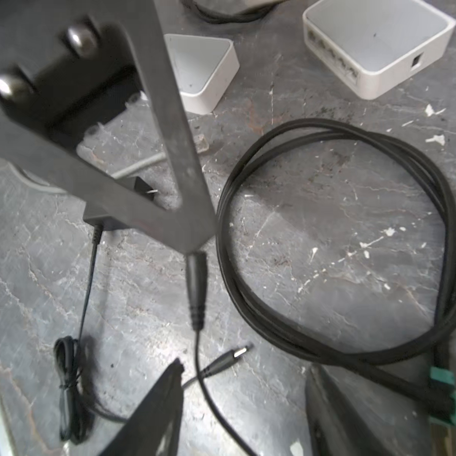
To open up the sideways distance to the switch, should the arm shift right or left as seen by the wrist camera? left
Which side of the switch do I put my fingers on to slide it farther from the gripper, left or right, in the camera view? left
If the gripper traveled in a straight line from the camera to each object, which trip would be shorter, the plug or the switch? the plug
If the lens is focused on the plug, should I tell the photographer to turn the focus farther or nearer to sharpen the switch? farther
